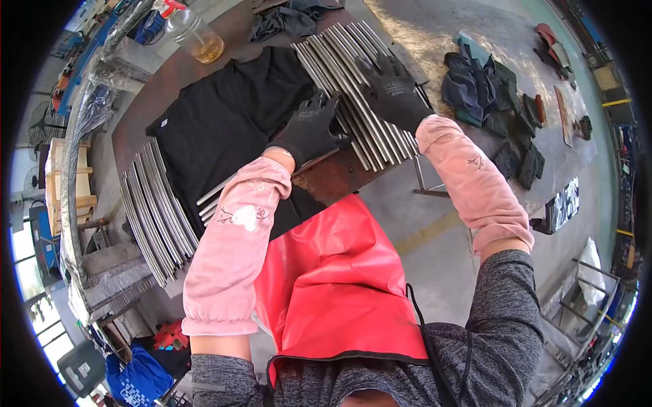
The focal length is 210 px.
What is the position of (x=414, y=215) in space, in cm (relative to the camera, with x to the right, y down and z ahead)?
(47.0, 5.3, 110.0)

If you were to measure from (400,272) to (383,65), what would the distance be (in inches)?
18.41

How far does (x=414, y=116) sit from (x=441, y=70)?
0.730ft

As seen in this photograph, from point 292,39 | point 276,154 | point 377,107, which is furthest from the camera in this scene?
point 292,39

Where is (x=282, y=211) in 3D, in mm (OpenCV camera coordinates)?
(-99, 12, 421)

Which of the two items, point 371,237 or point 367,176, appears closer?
point 367,176

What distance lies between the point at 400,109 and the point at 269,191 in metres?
0.249

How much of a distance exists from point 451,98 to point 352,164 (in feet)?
0.913

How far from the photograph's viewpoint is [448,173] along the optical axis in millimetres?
294

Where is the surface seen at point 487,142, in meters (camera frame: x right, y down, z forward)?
(0.379, -0.154, 0.381)

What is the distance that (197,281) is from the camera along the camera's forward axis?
0.195 m

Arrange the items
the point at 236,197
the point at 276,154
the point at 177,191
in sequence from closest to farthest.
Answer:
the point at 236,197
the point at 276,154
the point at 177,191

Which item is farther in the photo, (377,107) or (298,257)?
(298,257)

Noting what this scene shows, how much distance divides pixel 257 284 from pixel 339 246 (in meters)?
0.230

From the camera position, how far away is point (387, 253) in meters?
0.464

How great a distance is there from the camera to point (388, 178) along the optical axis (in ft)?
3.536

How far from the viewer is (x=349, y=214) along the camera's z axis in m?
0.508

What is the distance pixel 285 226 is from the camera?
0.430 meters

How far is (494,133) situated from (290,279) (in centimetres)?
64.7

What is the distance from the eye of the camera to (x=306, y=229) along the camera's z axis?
1.805 ft

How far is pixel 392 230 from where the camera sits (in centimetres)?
113.3

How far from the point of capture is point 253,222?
0.250 m

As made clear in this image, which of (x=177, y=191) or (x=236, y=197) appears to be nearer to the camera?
(x=236, y=197)
